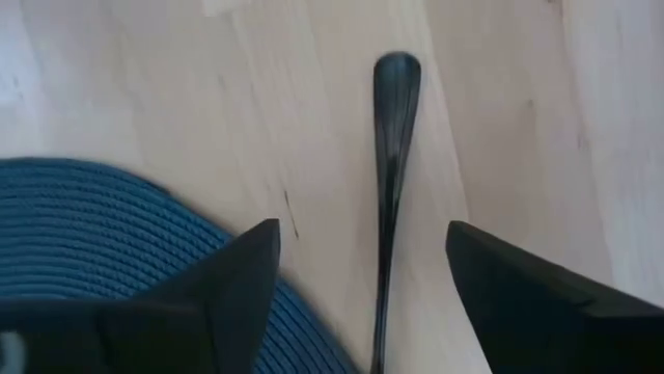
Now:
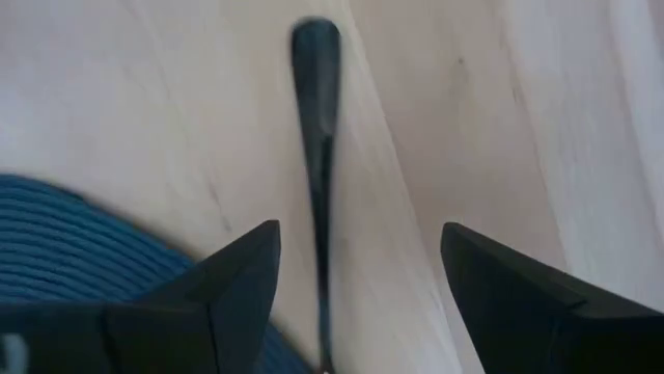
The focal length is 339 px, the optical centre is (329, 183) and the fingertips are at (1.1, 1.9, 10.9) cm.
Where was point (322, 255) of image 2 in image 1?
[384, 265]
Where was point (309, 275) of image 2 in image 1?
[369, 285]
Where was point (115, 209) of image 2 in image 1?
[195, 204]
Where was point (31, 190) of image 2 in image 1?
[122, 179]
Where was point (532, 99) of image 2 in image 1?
[595, 141]
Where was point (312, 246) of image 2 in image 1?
[375, 257]
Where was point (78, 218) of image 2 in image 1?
[158, 209]
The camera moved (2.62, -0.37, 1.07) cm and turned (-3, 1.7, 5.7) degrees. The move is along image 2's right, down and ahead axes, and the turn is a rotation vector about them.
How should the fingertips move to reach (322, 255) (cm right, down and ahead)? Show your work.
Same point in image 1: (384, 265)
Lens distortion: small
Corrected for the turn = (384, 265) rotated by (3, -1.7, -5.7) degrees = (380, 241)
Shift in x = 380 - 322 = 58 px
Pixels from centre = 380 - 329 = 51 px
Depth = (focal length * move right - pixels from centre * move ahead) / shift = (339 * 2.62 - 51 * 1.07) / 58 = (888.18 - 54.57) / 58 = 833.61 / 58 = 14.4 cm
Right of the camera = (x - centre x) * depth / focal length = (322 - 329) * 14.4 / 339 = -0.3 cm
Down from the camera = (y - centre y) * depth / focal length = (255 - 183) * 14.4 / 339 = 3.1 cm
Offset = (right, down, depth) - fingertips = (-0.3, 3.1, 14.4) - (1.1, 1.9, 10.9) = (-1.4, 1.2, 3.5) cm
If I closed now, would that point be between the fingertips? no
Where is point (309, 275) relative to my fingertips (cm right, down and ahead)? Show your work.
Same point in image 1: (369, 285)
Lens distortion: small
Corrected for the turn = (369, 285) rotated by (3, -1.7, -5.7) degrees = (367, 262)
Shift in x = 367 - 309 = 58 px
Pixels from centre = 367 - 329 = 38 px
Depth = (focal length * move right - pixels from centre * move ahead) / shift = (339 * 2.62 - 38 * 1.07) / 58 = (888.18 - 40.66) / 58 = 847.52 / 58 = 14.6 cm
Right of the camera = (x - centre x) * depth / focal length = (309 - 329) * 14.6 / 339 = -0.9 cm
Down from the camera = (y - centre y) * depth / focal length = (275 - 183) * 14.6 / 339 = 4.0 cm
Offset = (right, down, depth) - fingertips = (-0.9, 4.0, 14.6) - (1.1, 1.9, 10.9) = (-2.0, 2.1, 3.7) cm
If I closed now, would that point be between the fingertips? no
